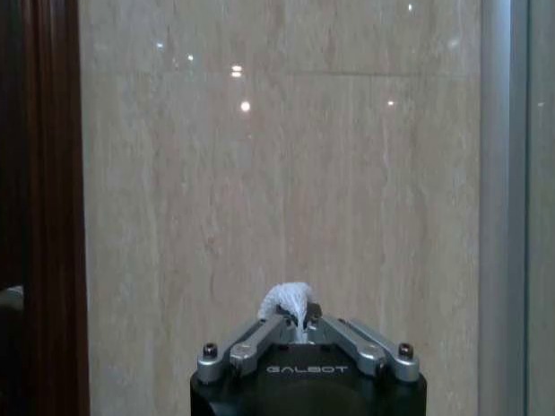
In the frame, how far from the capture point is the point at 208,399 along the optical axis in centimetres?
11.0

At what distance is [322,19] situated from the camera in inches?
14.47

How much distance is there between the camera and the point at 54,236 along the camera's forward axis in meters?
0.340

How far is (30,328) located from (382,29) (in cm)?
50.8

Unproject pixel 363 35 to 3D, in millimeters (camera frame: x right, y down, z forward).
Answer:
(110, -165, 369)

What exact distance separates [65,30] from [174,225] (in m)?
0.208

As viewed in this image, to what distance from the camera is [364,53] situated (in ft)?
1.211

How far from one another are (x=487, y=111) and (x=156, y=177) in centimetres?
42.0

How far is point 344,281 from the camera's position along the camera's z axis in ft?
1.202

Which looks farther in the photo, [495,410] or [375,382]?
[495,410]

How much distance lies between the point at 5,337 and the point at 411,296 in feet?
1.974

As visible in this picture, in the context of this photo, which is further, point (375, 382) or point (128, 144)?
point (128, 144)

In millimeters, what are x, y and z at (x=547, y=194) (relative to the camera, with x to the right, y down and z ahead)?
(312, -12, 327)

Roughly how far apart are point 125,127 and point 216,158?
113 millimetres

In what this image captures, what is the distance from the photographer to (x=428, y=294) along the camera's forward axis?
0.369 m

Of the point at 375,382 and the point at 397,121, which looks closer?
the point at 375,382

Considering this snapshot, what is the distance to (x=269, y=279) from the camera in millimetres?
364

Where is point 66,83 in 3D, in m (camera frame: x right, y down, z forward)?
(-0.244, -0.108, 0.341)

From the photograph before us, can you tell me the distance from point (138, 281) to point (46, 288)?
10.1 cm

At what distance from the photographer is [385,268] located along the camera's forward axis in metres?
0.368

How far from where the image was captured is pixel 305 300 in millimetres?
189
